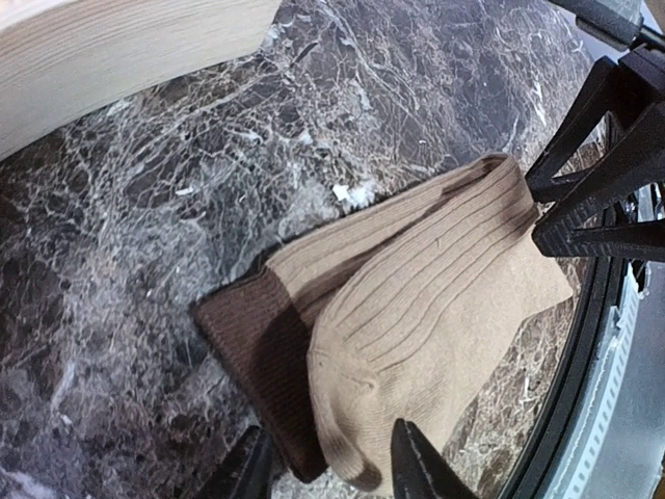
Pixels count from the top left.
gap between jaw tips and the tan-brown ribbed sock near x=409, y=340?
4.9 centimetres

